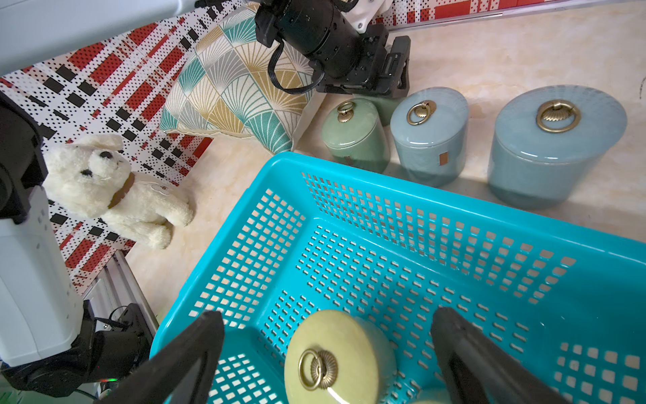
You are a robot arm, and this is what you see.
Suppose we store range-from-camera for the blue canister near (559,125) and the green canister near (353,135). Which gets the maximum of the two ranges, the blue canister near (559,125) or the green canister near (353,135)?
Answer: the green canister
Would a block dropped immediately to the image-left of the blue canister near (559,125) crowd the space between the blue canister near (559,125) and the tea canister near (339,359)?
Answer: yes
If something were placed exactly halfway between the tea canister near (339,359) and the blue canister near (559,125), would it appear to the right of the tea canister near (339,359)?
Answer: yes
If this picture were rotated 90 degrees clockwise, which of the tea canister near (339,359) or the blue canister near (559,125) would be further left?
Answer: the tea canister
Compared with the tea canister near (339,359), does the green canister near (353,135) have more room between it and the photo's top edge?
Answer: no
